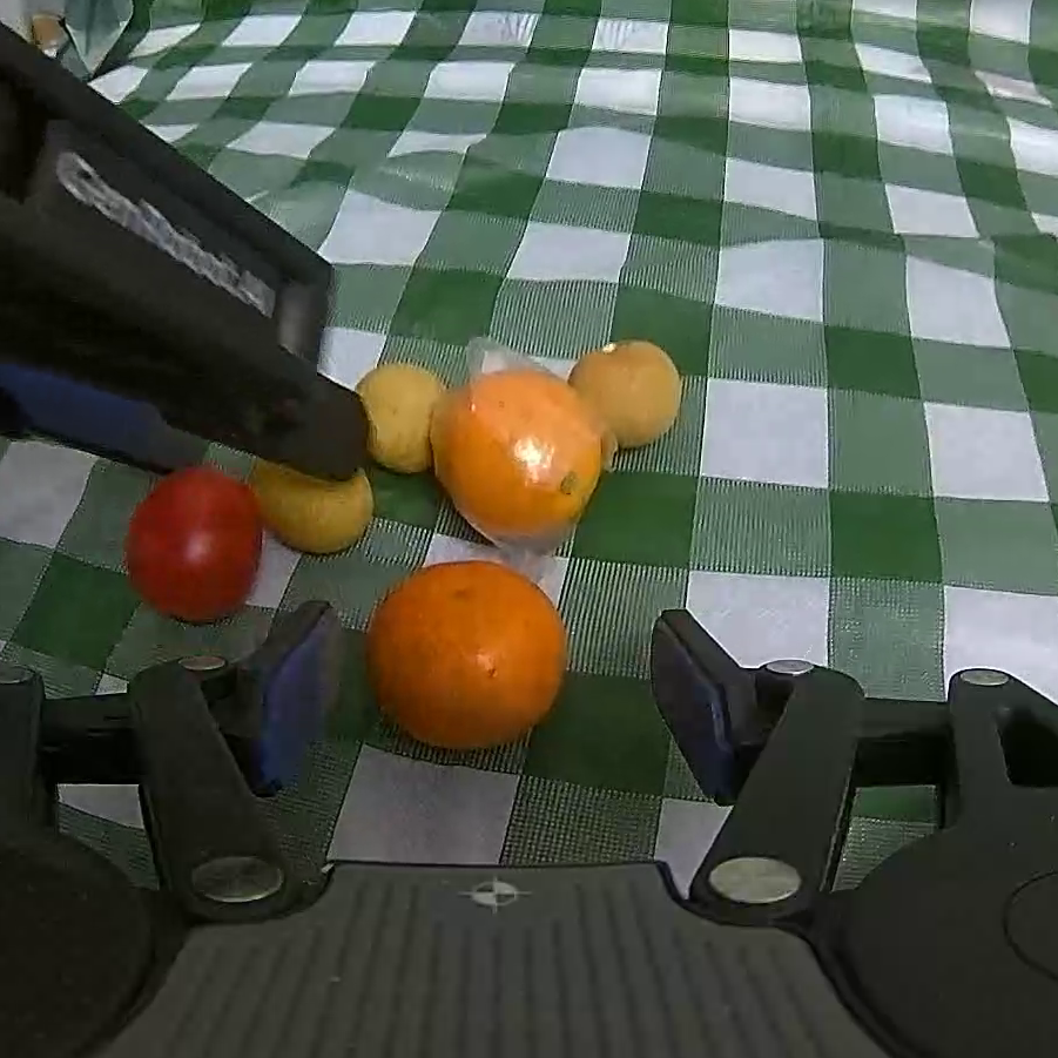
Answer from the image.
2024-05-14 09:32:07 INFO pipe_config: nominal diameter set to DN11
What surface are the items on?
They are on a green and white checked tablecloth.
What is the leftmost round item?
A red tomato
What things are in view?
Oranges, a tomato, small yellow fruits, robot grippers, a checked cloth
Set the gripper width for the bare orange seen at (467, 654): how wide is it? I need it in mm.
38 mm.
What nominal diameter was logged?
The logged nominal diameter is DN11.
